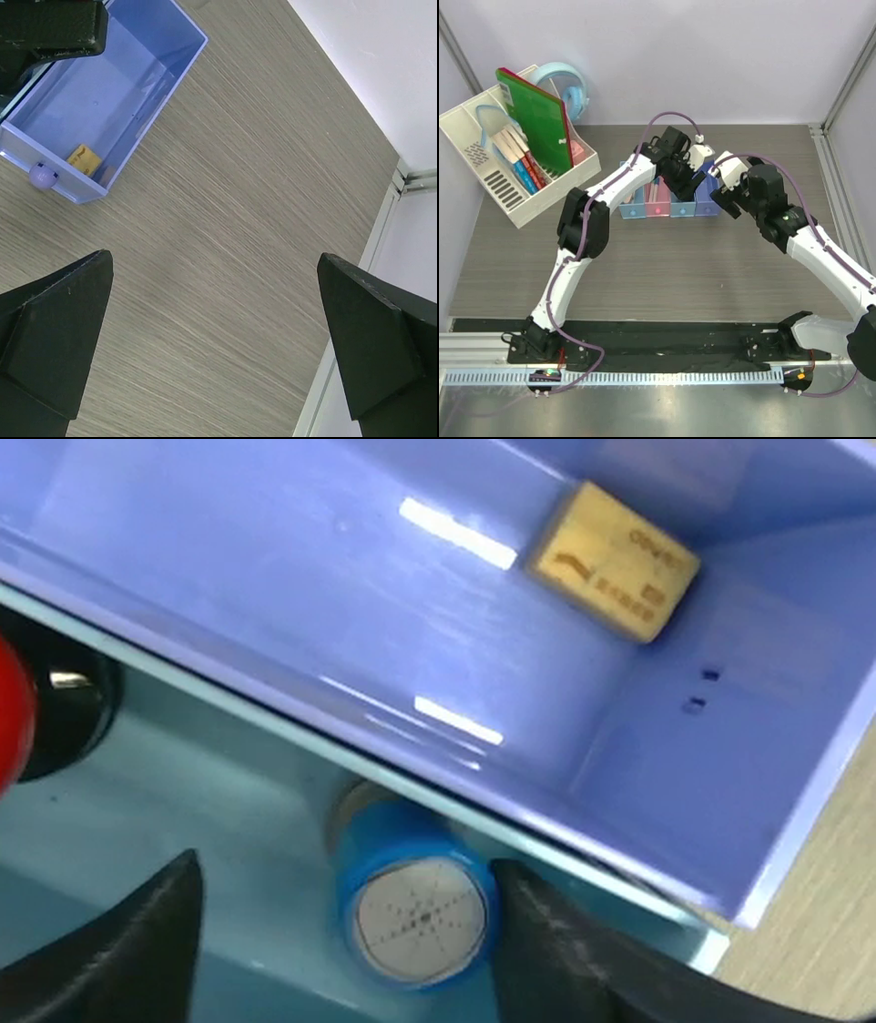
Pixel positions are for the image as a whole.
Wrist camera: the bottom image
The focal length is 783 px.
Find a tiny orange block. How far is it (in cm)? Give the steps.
Position in the image: (616, 561)
Endpoints: (552, 522), (677, 604)
Apparent size = √((677 − 552)² + (604 − 522)²) = 149 px
Actual size ≈ 3.4 cm
Depth = focal length × actual size / apparent size = 783 × 3.4 / 149 = 17.9 cm
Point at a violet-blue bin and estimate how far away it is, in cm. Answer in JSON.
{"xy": [331, 513], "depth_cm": 17.4}
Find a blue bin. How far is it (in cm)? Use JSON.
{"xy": [231, 950], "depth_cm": 19.6}
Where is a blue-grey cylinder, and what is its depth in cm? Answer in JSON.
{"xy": [412, 914], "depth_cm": 12.7}
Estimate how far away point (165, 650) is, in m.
0.111
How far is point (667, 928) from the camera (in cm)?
13.2
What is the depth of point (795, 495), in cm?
13.5
